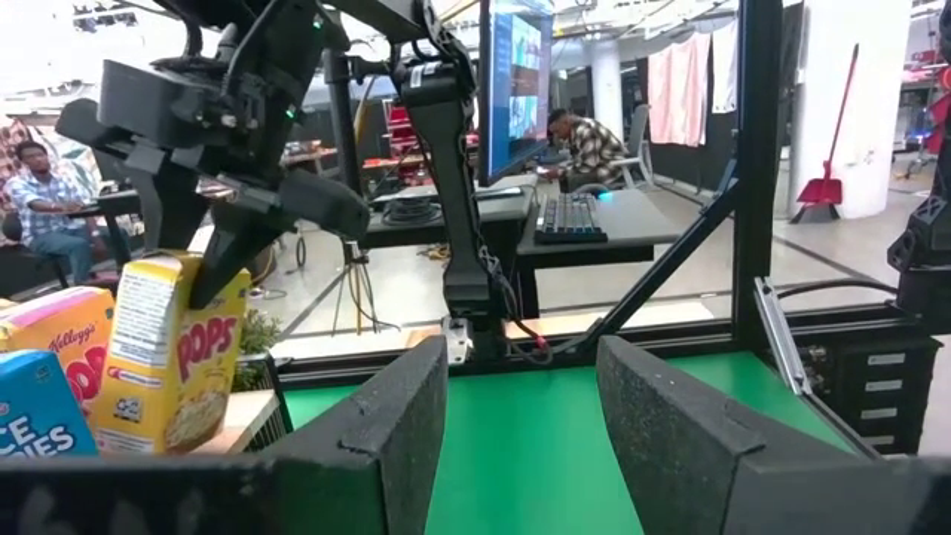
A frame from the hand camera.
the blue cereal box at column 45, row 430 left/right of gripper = left
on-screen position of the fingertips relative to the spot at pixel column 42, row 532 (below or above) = above
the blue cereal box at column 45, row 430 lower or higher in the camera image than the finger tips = lower
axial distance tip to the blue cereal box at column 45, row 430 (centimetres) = 8
